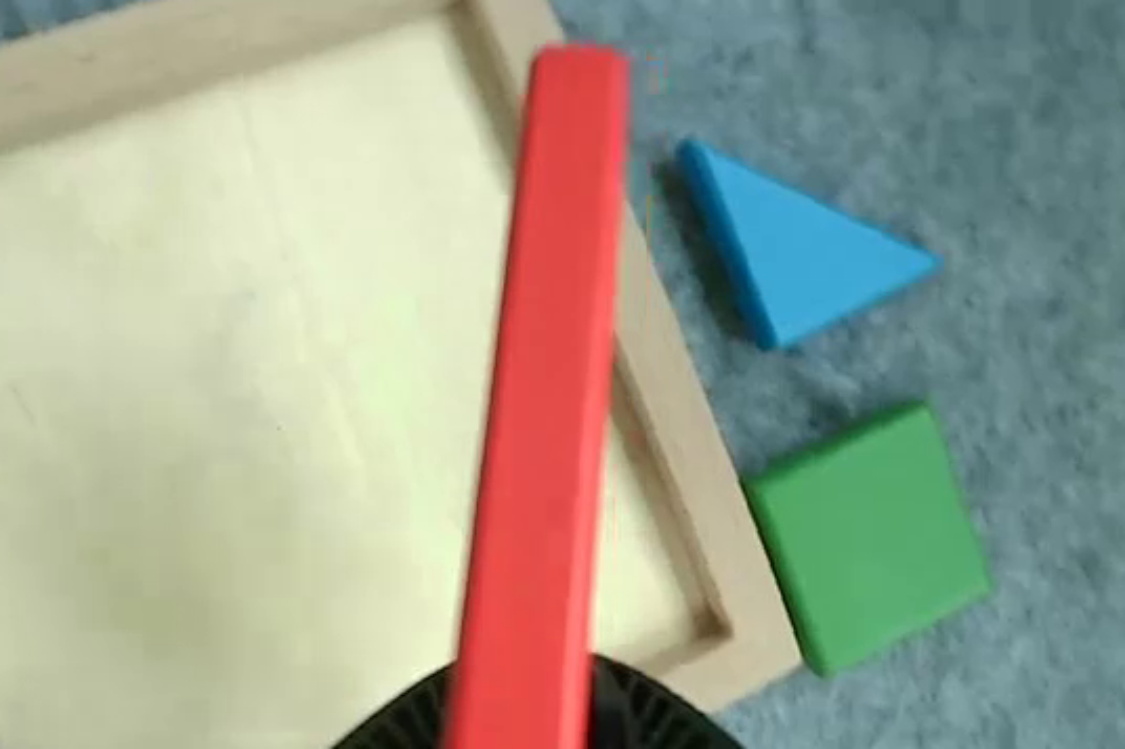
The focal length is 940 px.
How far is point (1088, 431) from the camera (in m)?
0.178
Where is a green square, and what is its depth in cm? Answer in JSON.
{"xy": [872, 536], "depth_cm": 15.7}
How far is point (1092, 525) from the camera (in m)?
0.180
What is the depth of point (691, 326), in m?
0.156
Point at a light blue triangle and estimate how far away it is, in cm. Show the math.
Position in the image: (802, 259)
Edge pixels: (747, 331), (812, 197)
Size in pixels = √((812 − 747)² + (331 − 197)²) = 149 px
Real size ≈ 2.3 cm
Depth = focal length × real size ÷ size in pixels = 940 × 2.3 ÷ 149 = 14.5 cm
